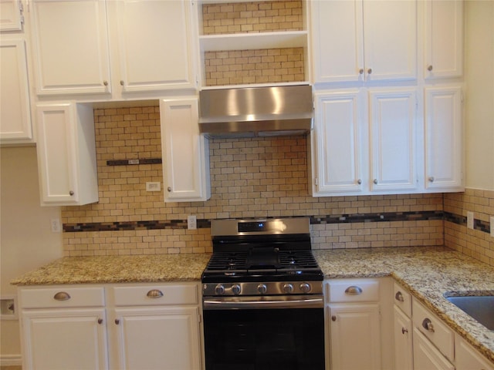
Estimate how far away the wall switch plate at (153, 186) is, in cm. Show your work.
Opposite edges: (145, 186), (160, 186)
True size ≈ 12.4 cm
Apparent size = 160 - 145 = 15 px
Focal length ≈ 310 px
Depth = focal length * true size / apparent size = 310 * 12.4 / 15 = 256.3 cm
